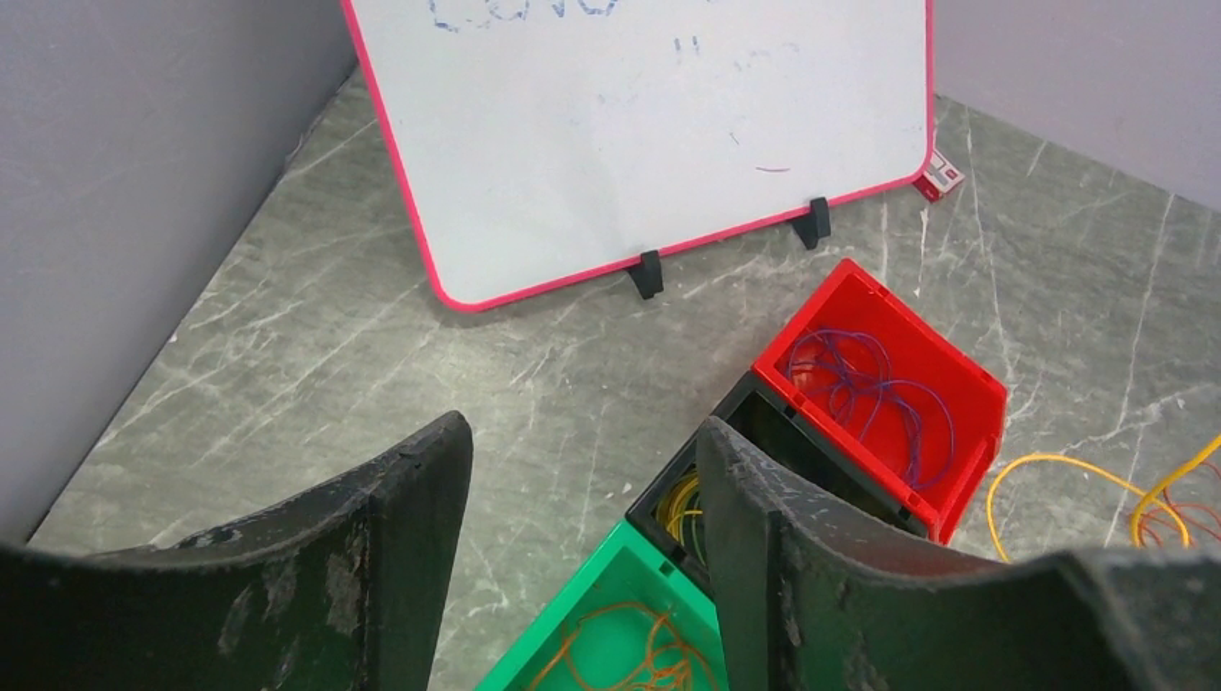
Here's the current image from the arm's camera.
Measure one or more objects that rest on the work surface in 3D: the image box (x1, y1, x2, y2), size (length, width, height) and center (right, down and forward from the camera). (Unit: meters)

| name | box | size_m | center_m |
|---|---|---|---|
| black plastic stand | [626, 250, 664, 299] | [0.025, 0.018, 0.037] | [0.026, -0.046, 0.460] |
| black plastic stand | [790, 197, 831, 250] | [0.024, 0.017, 0.043] | [0.160, -0.093, 0.505] |

